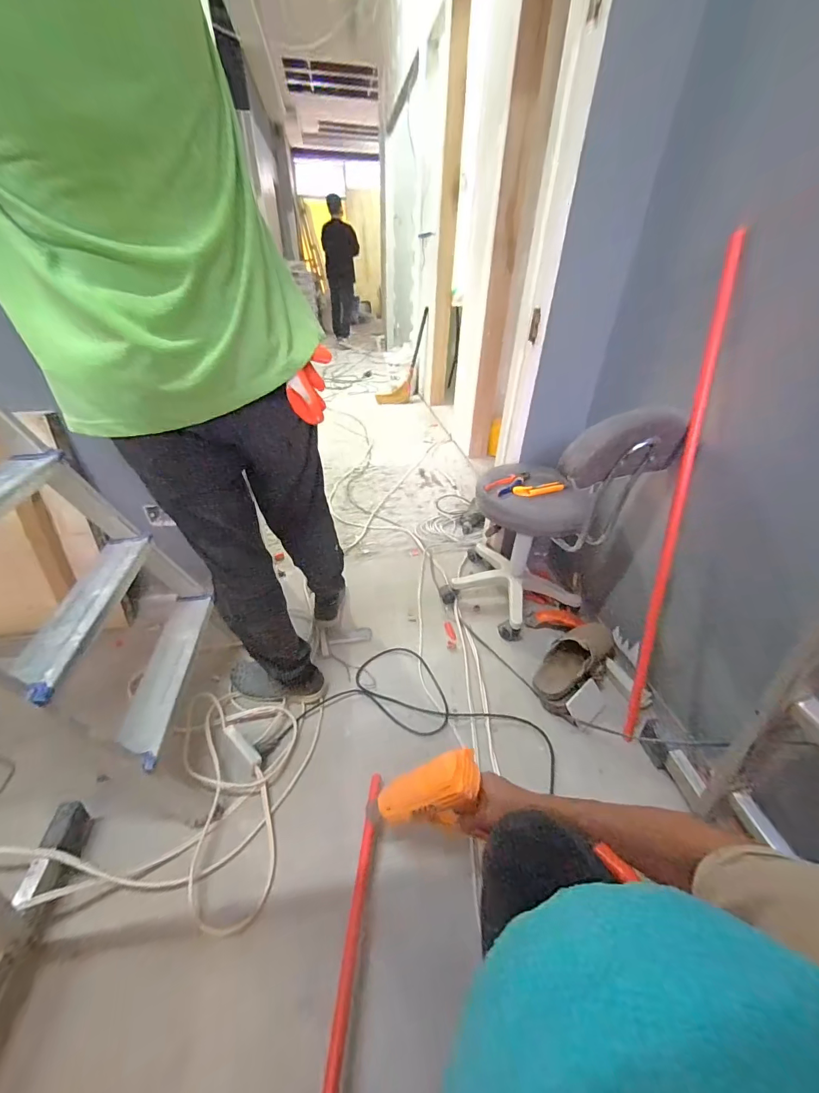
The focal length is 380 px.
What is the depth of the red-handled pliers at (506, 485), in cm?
104.0
